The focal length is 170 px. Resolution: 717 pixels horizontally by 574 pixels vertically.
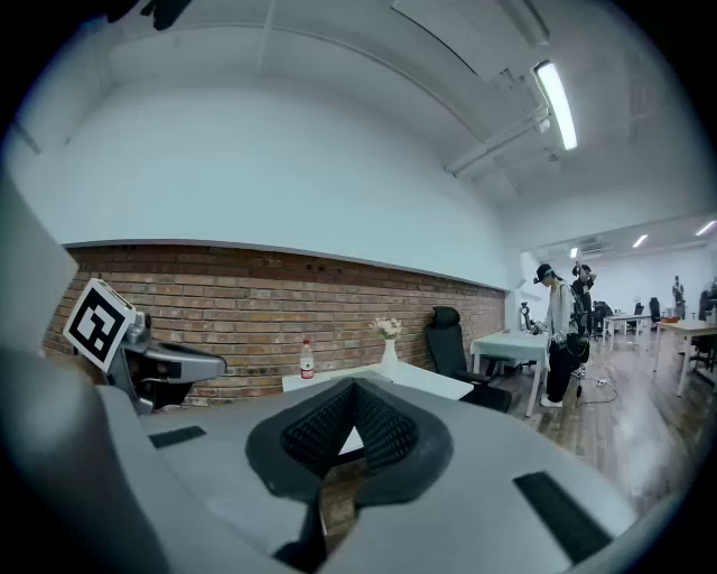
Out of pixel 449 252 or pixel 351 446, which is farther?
pixel 449 252

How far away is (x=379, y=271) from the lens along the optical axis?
1.171m

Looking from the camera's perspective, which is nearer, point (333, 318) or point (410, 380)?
point (410, 380)

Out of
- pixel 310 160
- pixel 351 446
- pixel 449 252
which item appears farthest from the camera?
pixel 449 252

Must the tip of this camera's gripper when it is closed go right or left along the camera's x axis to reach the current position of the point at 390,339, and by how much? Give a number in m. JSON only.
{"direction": "right", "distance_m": 0.184}

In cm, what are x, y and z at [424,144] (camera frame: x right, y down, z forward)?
(71.6, -165.0, 146.2)

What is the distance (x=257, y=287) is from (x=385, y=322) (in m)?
0.730

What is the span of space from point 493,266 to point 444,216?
114.1 cm

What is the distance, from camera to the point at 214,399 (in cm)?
63.2

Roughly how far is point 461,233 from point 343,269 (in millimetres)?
1314

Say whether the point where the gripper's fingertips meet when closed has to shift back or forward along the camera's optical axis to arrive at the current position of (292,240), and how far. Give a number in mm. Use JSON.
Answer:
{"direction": "forward", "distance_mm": 677}

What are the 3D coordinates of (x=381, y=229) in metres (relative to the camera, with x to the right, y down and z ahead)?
(0.141, -0.406, 1.045)

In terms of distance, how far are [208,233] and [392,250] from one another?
1013 mm

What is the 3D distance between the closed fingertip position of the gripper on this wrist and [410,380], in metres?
0.865

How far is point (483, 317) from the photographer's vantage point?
188.1cm

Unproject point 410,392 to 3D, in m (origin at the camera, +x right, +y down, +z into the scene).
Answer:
(0.028, 0.055, 0.084)

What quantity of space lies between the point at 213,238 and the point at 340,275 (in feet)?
2.294

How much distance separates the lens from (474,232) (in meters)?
1.700

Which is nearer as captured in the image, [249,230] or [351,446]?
[351,446]

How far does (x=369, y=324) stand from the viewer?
1.099 meters

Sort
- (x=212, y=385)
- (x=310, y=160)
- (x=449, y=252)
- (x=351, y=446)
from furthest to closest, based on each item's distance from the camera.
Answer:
1. (x=449, y=252)
2. (x=310, y=160)
3. (x=212, y=385)
4. (x=351, y=446)

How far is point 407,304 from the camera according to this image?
49.91 inches

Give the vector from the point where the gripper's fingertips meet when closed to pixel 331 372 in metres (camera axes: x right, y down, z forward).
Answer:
(-0.159, 0.416, 0.829)

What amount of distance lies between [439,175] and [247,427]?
84.14 inches

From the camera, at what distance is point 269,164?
732 mm

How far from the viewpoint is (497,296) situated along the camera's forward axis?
2.193 metres

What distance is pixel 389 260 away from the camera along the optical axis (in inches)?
41.45
